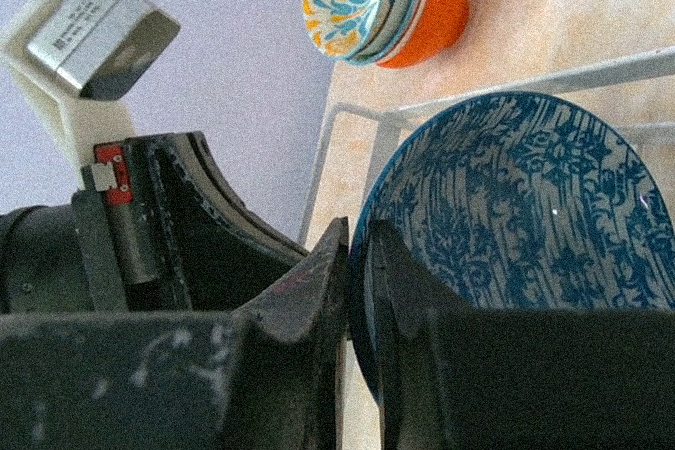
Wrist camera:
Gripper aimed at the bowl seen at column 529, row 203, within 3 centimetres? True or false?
False

